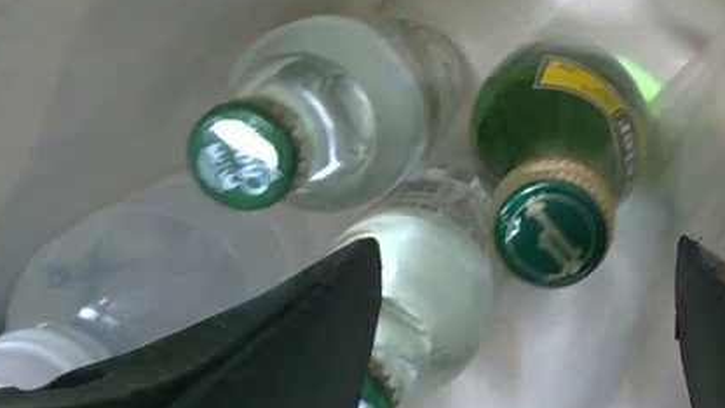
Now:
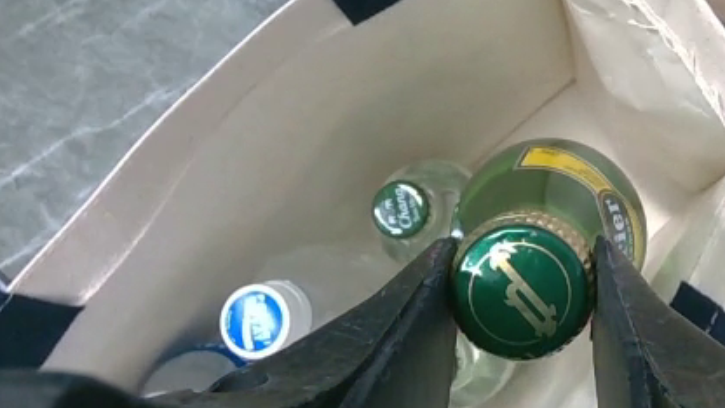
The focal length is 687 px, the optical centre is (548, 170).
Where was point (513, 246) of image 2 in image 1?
moved
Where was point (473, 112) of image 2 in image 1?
out of view
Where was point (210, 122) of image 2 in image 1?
out of view
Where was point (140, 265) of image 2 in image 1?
out of view
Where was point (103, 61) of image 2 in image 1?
out of view
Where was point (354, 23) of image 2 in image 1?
out of view
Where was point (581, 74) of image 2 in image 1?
out of view
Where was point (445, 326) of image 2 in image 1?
on the gripper
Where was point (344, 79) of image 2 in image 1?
out of view
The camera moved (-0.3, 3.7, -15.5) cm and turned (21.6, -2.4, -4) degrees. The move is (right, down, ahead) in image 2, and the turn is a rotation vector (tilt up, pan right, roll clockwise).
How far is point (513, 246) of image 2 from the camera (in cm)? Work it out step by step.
Same point in image 1: it moved, so can't triangulate
Estimated depth ≈ 12.6 cm
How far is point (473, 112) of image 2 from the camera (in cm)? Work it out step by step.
Same point in image 1: out of view, so can't triangulate
Estimated depth ≈ 41.9 cm
